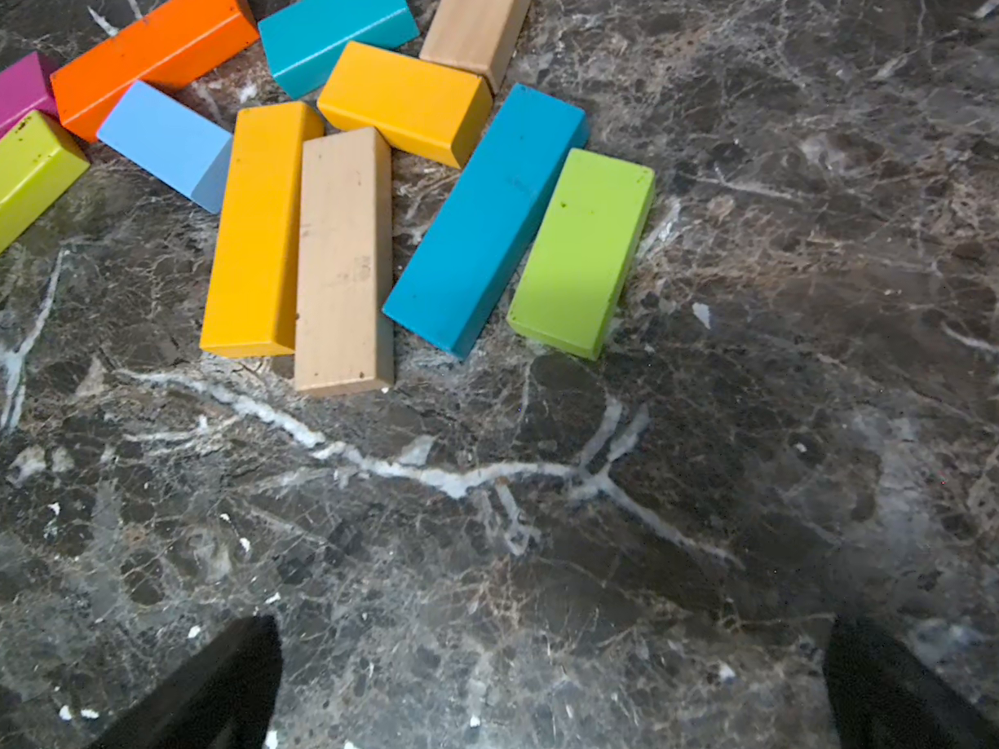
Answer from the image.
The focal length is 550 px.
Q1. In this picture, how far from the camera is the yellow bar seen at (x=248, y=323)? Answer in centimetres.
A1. About 19.1 centimeters.

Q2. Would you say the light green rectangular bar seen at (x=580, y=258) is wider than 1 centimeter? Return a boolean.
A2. True

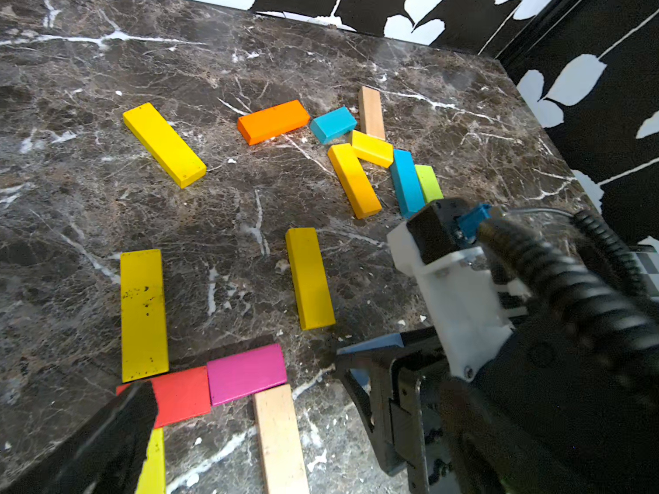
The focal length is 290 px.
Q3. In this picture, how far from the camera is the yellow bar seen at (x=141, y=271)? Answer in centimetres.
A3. About 23.4 centimeters.

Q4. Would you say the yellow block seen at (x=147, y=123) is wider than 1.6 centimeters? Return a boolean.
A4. True

